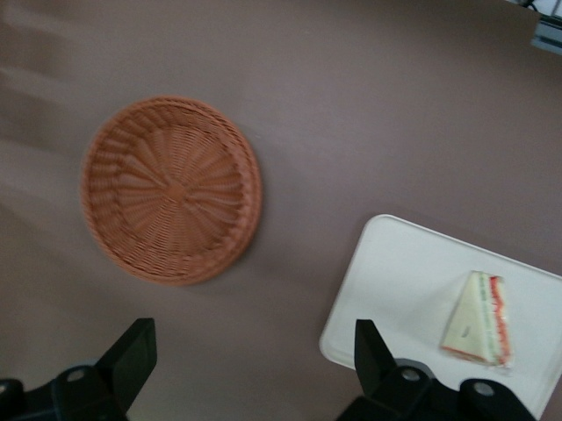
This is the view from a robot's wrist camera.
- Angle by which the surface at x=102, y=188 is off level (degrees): 51
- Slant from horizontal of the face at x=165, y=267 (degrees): 50
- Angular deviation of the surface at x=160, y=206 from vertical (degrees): 89
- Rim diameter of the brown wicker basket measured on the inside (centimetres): 27.4
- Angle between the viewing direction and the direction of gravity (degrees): 6
